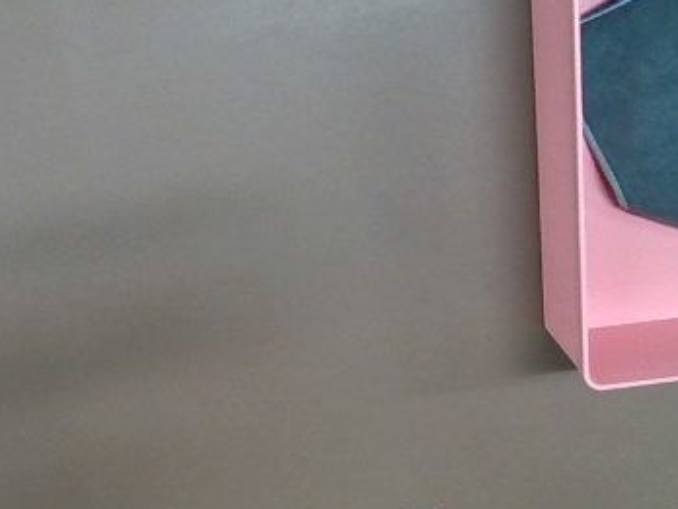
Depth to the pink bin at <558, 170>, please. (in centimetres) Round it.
~61 cm.
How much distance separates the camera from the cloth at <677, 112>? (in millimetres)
~640 mm.
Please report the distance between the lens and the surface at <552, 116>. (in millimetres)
~609 mm.
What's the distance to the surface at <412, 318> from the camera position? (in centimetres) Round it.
~68 cm.
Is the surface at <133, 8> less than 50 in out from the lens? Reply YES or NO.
YES.
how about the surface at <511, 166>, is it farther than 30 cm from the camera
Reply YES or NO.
YES.
